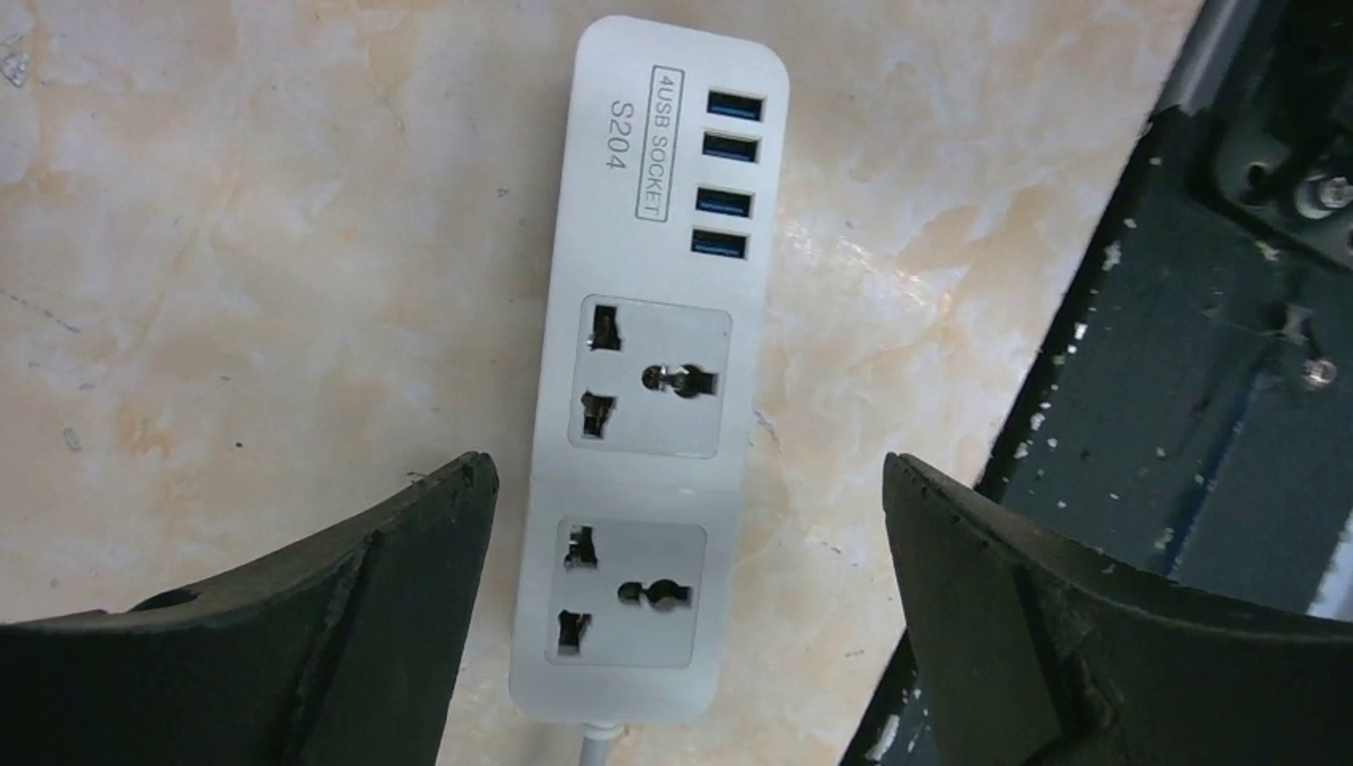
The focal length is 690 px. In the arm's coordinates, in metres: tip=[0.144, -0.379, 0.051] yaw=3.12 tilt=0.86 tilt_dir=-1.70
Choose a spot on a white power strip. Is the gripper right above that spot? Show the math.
White power strip: at (654, 367)
Where the gripper would land: (683, 468)
Offset right in the picture: about -0.006 m
Offset up in the picture: about 0.023 m
Picture right, in the arm's axes = (cos(yaw), sin(yaw)) = (cos(3.12), sin(3.12)) = (-1.000, 0.022)
Picture up, in the arm's axes = (-sin(yaw), cos(yaw)) = (-0.022, -1.000)
Move = offset right * picture right + offset up * picture up = -0.006 * (-1.000, 0.022) + 0.023 * (-0.022, -1.000) = (0.005, -0.023) m
Target = tip + move = (0.144, -0.379) + (0.005, -0.023) = (0.149, -0.402) m
Distance to move = sqrt(0.005^2 + (-0.023)^2) = 0.024 m
Lined up (within 0.02 m)? 0.024 >= 0.02, so no
